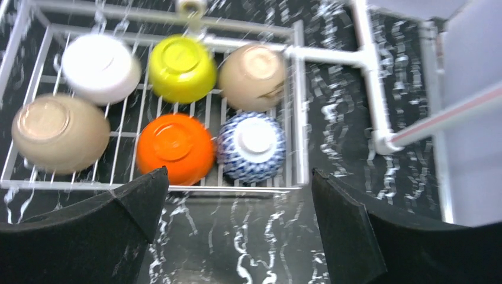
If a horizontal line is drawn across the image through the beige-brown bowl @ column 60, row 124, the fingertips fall below it.
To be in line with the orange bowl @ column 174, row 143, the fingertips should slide 0.09 m left.
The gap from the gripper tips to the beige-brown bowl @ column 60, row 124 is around 0.30 m.
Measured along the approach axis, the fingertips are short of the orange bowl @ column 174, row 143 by 0.14 m.
